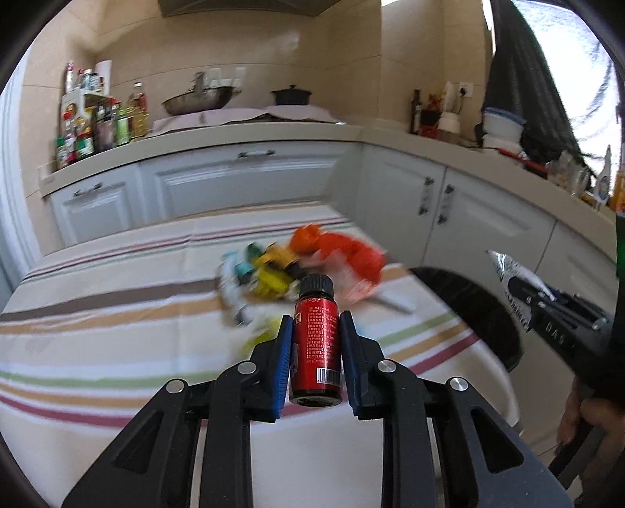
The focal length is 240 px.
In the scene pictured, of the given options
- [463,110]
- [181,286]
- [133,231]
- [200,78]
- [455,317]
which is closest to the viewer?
[455,317]

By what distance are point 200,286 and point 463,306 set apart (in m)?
0.493

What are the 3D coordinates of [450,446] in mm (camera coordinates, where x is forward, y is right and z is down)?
(44, 37, 51)

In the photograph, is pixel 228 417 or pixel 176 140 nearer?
pixel 228 417

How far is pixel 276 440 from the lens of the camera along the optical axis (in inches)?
5.18

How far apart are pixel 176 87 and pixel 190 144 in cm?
65.7

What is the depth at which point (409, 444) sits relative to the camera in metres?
0.041

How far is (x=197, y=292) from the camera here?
25.7 cm

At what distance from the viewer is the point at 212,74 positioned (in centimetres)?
79.9

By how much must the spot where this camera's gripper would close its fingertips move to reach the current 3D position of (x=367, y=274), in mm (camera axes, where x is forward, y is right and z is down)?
(139, 60, -21)

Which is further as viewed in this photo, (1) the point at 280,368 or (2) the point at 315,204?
(2) the point at 315,204

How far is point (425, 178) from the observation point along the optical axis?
63.0 centimetres

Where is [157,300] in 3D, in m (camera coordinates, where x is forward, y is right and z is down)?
(0.237, -0.188, 0.045)

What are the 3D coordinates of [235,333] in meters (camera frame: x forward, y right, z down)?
(0.214, -0.077, 0.068)

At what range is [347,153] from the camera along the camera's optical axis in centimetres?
84.0

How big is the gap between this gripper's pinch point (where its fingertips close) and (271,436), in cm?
9.3

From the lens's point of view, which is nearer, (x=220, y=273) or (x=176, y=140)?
(x=220, y=273)

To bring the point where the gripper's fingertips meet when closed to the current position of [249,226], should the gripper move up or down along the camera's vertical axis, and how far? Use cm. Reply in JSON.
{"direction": "up", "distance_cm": 9.9}

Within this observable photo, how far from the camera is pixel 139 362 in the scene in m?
0.165

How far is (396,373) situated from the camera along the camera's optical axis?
0.070 metres

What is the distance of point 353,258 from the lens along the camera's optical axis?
27.9 cm

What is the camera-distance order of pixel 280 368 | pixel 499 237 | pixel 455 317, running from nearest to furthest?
pixel 280 368 < pixel 455 317 < pixel 499 237

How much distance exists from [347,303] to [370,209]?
71.8 cm

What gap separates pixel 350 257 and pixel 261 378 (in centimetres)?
22.5

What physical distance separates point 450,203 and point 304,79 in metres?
1.085

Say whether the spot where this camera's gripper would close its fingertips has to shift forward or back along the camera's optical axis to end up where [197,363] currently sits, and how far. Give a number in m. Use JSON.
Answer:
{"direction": "forward", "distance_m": 0.048}

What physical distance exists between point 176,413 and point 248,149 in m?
0.771
